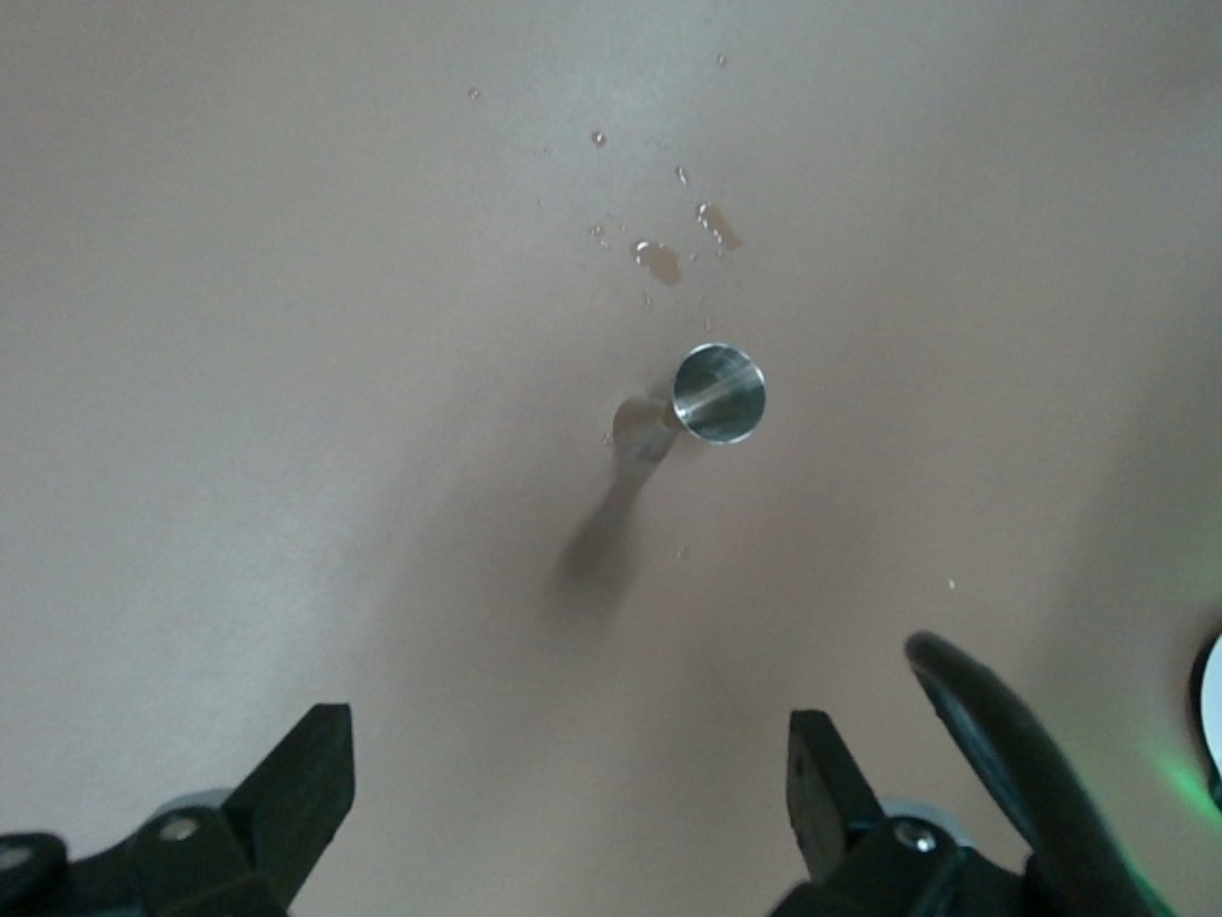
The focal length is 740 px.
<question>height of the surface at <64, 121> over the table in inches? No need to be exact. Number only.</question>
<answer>0</answer>
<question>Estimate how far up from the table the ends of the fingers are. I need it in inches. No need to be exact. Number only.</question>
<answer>11</answer>
